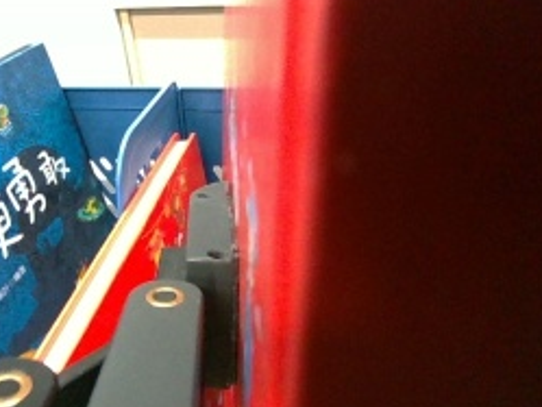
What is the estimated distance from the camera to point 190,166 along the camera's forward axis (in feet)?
0.774

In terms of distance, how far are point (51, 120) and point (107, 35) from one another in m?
1.268

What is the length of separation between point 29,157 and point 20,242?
1.71 inches

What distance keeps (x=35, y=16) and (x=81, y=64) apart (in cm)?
19.0

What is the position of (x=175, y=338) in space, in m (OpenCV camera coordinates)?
(-0.014, 0.019, 0.068)

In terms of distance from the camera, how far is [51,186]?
24.3 centimetres

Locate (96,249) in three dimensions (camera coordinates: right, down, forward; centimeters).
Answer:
(-10.9, 2.9, 28.6)

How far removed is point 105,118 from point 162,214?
0.325 ft

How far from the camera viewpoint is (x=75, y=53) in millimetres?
1403

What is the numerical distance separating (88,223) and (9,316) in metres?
0.077

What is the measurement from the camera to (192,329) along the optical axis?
70 mm

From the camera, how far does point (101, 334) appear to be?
0.145m

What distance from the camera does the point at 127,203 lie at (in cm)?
19.2

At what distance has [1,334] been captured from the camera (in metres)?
0.206

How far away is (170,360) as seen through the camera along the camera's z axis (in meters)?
0.063

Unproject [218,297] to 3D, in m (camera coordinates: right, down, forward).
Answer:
(-0.010, 0.017, 0.088)

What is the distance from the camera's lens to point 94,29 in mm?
1358
